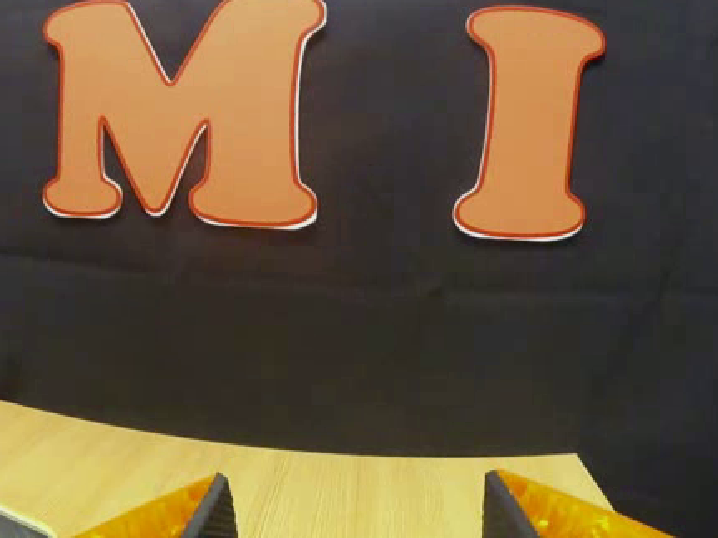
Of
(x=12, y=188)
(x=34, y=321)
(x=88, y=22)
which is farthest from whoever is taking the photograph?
(x=34, y=321)

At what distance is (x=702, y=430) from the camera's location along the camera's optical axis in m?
0.691

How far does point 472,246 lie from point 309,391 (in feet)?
1.019

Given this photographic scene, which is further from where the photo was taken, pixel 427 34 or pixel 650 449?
pixel 650 449

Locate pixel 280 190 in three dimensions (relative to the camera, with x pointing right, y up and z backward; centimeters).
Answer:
(-9.1, 10.3, -60.9)

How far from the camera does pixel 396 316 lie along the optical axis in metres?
0.666

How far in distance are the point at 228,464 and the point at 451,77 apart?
2.136 ft

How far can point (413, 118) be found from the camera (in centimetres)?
57.5

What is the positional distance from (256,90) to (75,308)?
1.408 ft

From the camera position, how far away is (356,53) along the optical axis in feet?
1.802

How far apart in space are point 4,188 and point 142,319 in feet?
0.966

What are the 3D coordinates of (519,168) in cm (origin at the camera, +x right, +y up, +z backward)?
(18.5, 13.0, -58.9)

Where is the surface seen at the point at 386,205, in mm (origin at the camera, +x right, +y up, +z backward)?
(32, 83, -613)

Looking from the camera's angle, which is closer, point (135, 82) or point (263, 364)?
point (135, 82)

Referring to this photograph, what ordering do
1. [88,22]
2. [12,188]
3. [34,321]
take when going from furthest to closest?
1. [34,321]
2. [12,188]
3. [88,22]

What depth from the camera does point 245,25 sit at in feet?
1.762

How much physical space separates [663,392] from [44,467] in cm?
91.5

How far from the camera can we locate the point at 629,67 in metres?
0.536

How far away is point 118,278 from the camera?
26.18 inches

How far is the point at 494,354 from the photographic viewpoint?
2.233 feet

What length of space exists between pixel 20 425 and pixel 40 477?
173mm

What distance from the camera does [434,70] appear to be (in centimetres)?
55.3

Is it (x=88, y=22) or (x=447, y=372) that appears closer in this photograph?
(x=88, y=22)
